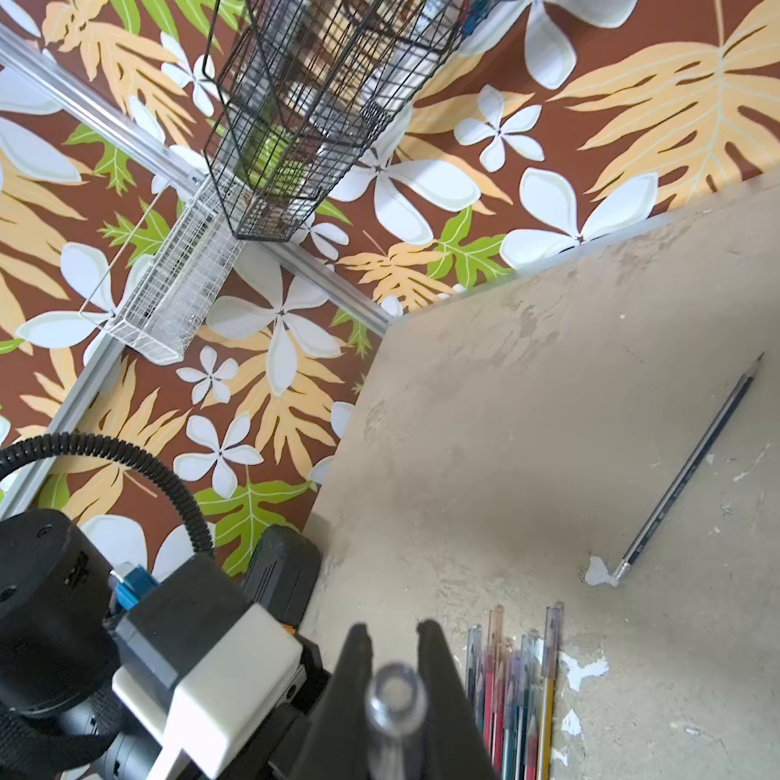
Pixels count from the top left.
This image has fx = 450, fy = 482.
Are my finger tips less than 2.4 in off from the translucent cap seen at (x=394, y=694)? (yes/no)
Yes
